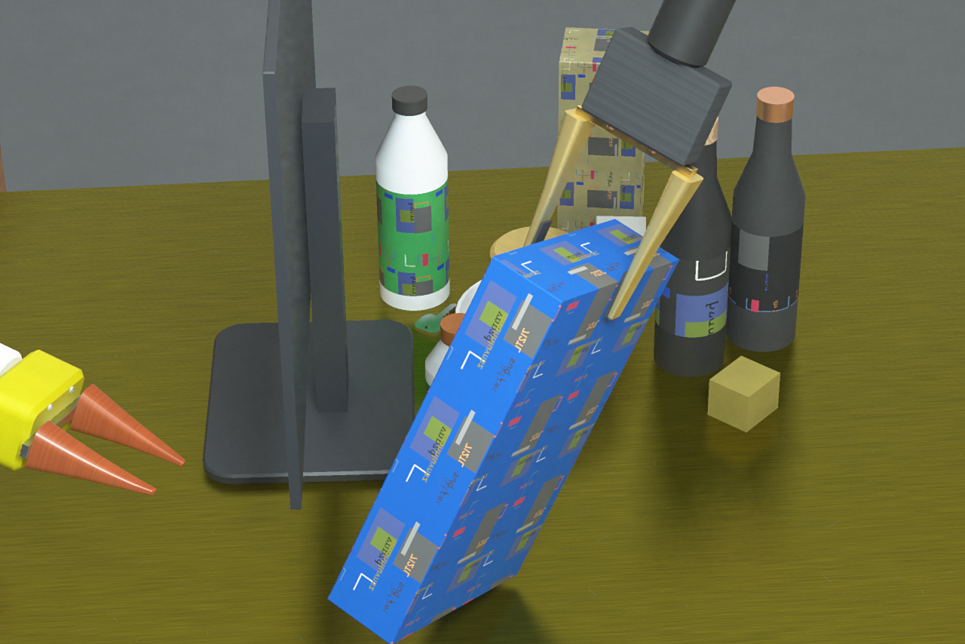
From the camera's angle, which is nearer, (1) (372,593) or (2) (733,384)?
(1) (372,593)

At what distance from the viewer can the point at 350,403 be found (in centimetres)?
204.7

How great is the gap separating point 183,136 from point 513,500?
2279 millimetres

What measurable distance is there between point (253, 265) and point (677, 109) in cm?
70.7

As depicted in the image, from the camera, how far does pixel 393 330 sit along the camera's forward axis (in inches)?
84.08

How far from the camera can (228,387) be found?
2.067 m

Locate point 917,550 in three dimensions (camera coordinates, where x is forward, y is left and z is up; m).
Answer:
(1.896, -0.331, -0.174)

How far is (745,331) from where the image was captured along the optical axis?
2116mm

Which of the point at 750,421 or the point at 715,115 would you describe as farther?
the point at 750,421

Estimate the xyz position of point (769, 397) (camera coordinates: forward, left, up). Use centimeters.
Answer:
(203.4, -23.4, -6.1)

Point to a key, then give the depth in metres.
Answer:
[433,321], 2.159 metres

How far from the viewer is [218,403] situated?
6.717ft

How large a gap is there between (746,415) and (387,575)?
44.1 cm

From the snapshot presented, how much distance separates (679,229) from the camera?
2.018m

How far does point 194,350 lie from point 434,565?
52.0 centimetres

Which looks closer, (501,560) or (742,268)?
(501,560)

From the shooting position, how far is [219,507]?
76.71 inches

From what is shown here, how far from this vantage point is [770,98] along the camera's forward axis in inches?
79.33
